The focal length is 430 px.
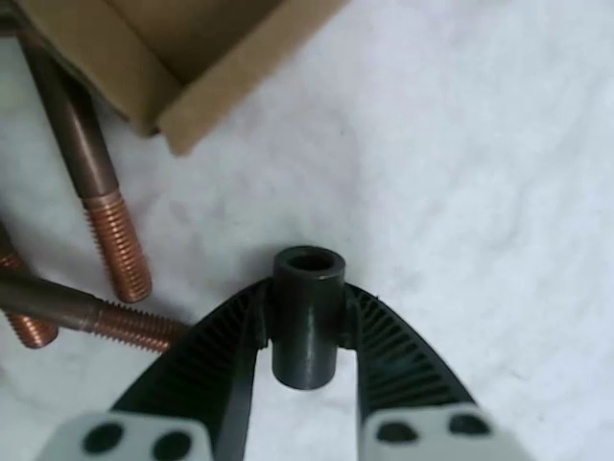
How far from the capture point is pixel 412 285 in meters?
0.123

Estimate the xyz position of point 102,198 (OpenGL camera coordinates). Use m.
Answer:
(-0.049, 0.007, -0.099)

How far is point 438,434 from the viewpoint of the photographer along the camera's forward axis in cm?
7.4

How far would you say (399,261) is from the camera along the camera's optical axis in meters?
0.120

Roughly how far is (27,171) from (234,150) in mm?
51

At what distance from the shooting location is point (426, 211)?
4.57 inches

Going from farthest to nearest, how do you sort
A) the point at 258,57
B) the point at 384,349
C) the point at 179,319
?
the point at 179,319
the point at 384,349
the point at 258,57

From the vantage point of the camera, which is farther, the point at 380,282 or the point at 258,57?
the point at 380,282

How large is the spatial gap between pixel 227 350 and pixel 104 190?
46mm

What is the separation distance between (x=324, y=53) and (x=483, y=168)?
5.0cm

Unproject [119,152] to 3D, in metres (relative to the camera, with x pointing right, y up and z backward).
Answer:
(-0.048, 0.019, -0.106)

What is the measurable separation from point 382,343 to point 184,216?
0.192 feet

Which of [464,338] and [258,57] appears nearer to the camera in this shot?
[258,57]

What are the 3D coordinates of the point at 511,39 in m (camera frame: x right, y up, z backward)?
(0.047, 0.045, -0.103)

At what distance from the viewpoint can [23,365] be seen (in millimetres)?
125

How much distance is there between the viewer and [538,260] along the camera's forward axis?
0.404 feet

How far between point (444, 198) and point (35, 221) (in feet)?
0.348

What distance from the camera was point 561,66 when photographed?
10.6 centimetres

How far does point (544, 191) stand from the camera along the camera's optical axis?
0.116 meters

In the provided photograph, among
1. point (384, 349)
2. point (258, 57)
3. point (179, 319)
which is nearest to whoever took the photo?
point (258, 57)

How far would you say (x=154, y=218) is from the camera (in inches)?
4.40

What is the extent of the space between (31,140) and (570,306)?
0.500ft
